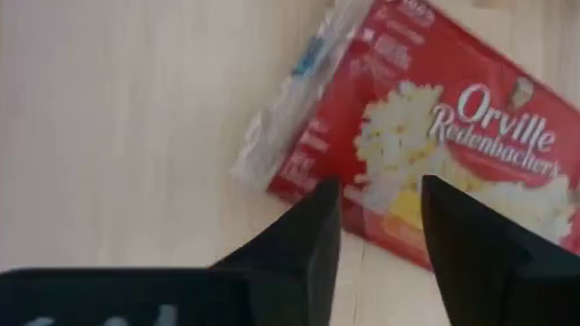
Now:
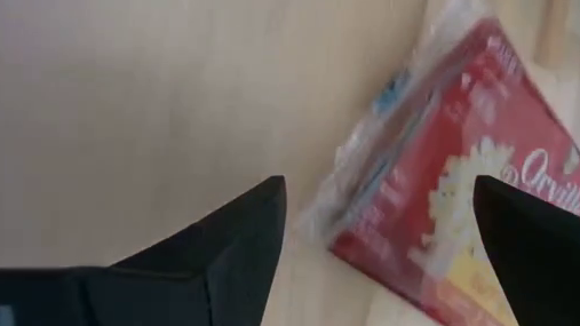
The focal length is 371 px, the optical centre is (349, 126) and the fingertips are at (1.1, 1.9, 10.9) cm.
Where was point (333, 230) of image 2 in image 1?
[266, 177]
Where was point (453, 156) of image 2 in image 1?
[372, 104]
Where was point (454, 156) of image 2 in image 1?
[373, 103]
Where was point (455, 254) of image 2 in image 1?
[395, 190]
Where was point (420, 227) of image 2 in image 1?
[351, 168]
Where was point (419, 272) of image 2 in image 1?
[359, 209]
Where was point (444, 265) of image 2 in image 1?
[384, 201]
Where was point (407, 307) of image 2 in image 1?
[360, 242]
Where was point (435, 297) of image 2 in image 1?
[382, 231]
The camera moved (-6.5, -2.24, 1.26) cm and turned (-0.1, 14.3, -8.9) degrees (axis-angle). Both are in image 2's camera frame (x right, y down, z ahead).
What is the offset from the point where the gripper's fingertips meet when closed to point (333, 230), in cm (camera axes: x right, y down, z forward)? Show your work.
Same point in image 1: (266, 177)
Lens distortion: small
With the camera's turn undone = (266, 177) rotated by (0.1, -14.3, 8.9) degrees = (153, 159)
Disparity in x = 153 - 333 = -180 px
Pixels from centre = 153 - 349 = -196 px
Depth = (focal length * move right - pixels from centre * move ahead) / disparity = (371 * (-6.5) - (-196) * 1.26) / (-180) = (-2411.5 - (-246.96)) / (-180) = -2164.54 / (-180) = 12.0 cm
Right of the camera = (x - centre x) * depth / focal length = (333 - 349) * 12.0 / 371 = -0.5 cm
Down from the camera = (y - centre y) * depth / focal length = (230 - 126) * 12.0 / 371 = 3.4 cm
From the fingertips = (right, down, depth) - fingertips = (-0.5, 3.4, 12.0) - (1.1, 1.9, 10.9) = (-1.6, 1.5, 1.1) cm
Would closing now pinch that exact spot? no
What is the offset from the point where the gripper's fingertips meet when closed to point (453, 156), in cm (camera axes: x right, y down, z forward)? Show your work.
Same point in image 1: (372, 104)
Lens distortion: small
With the camera's turn undone = (372, 104) rotated by (0.1, -14.3, 8.9) degrees = (282, 100)
Disparity in x = 282 - 453 = -171 px
Pixels from centre = 282 - 349 = -67 px
Depth = (focal length * move right - pixels from centre * move ahead) / disparity = (371 * (-6.5) - (-67) * 1.26) / (-171) = (-2411.5 - (-84.42)) / (-171) = -2327.08 / (-171) = 13.6 cm
Right of the camera = (x - centre x) * depth / focal length = (453 - 349) * 13.6 / 371 = 3.8 cm
Down from the camera = (y - centre y) * depth / focal length = (156 - 126) * 13.6 / 371 = 1.1 cm
From the fingertips = (right, down, depth) - fingertips = (3.8, 1.1, 13.6) - (1.1, 1.9, 10.9) = (2.7, -0.8, 2.7) cm
Would closing now pinch that exact spot? no
